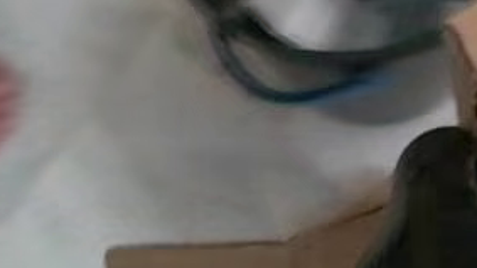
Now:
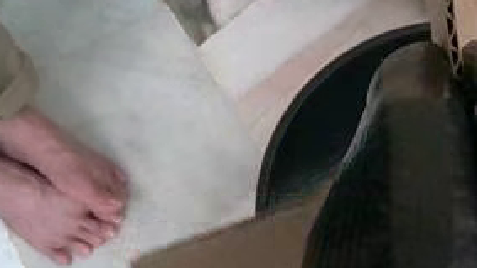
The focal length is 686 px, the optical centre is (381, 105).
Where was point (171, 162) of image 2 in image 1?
[48, 35]
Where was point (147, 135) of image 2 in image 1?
[11, 18]
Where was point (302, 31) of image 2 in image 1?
out of view
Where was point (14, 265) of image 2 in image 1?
out of view
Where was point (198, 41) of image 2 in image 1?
out of view
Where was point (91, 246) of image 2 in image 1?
out of view
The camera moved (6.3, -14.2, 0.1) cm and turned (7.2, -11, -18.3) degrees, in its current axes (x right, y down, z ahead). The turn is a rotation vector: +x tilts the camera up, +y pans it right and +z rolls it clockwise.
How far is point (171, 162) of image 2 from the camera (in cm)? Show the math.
In image 1: (48, 35)
Lens distortion: small
Corrected for the turn = (48, 35) rotated by (-7.2, 11, 18.3) degrees = (222, 49)
Parallax in y = 49 − 162 = -113 px
Pixels from centre = 49 − 105 = -56 px
Depth = (focal length × move down − pixels from centre × move ahead) / parallax = (686 × (-14.2) − (-56) × 0.1) / (-113) = (-9741.2 − (-5.6)) / (-113) = -9735.6 / (-113) = 86.2 cm
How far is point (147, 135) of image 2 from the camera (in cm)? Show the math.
In image 1: (11, 18)
Lens distortion: small
Corrected for the turn = (11, 18) rotated by (-7.2, 11, 18.3) degrees = (197, 25)
Parallax in y = 25 − 135 = -110 px
Pixels from centre = 25 − 105 = -80 px
Depth = (focal length × move down − pixels from centre × move ahead) / parallax = (686 × (-14.2) − (-80) × 0.1) / (-110) = (-9741.2 − (-8)) / (-110) = -9733.2 / (-110) = 88.5 cm
